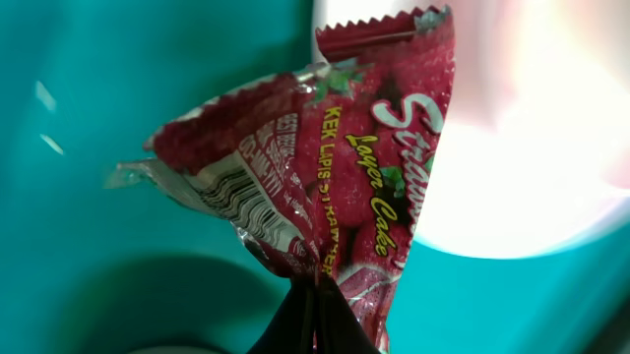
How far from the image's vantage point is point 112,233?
0.439 ft

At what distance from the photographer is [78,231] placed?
0.431 ft

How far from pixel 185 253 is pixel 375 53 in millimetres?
116

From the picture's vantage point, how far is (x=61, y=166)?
0.123 metres

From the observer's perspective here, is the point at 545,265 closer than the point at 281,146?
No

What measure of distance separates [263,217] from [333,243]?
0.074 ft

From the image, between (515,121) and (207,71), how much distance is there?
14.0 cm

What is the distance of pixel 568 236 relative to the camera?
0.156 m

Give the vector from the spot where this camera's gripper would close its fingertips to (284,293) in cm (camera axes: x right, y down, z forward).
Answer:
(-1.5, 2.3, 6.1)

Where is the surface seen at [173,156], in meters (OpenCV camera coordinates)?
(-0.035, -0.005, 0.078)

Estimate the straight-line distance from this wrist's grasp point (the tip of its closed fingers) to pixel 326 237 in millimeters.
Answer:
17

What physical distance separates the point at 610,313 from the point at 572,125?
113 millimetres

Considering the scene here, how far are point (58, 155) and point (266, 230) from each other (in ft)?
0.313

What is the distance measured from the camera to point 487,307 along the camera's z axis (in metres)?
0.182

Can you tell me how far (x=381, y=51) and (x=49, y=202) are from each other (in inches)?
5.42

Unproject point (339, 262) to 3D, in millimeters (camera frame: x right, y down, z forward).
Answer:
(7, 25, 95)

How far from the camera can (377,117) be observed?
0.087 meters

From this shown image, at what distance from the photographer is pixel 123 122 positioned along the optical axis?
123 millimetres

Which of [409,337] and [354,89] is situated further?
[409,337]

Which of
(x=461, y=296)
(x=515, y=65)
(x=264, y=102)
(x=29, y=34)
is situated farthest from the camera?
(x=461, y=296)

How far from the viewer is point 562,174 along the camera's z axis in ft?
0.519

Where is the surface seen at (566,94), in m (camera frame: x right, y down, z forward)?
(0.119, -0.040, 0.151)

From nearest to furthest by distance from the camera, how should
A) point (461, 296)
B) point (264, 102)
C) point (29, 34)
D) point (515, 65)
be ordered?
point (264, 102) → point (29, 34) → point (515, 65) → point (461, 296)

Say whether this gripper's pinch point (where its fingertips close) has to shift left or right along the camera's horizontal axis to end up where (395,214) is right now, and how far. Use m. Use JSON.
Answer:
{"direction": "right", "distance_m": 0.025}

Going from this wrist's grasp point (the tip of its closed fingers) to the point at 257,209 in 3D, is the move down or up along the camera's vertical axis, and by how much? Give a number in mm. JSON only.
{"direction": "up", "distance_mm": 25}

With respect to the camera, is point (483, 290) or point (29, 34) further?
point (483, 290)

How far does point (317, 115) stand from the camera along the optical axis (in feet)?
0.278
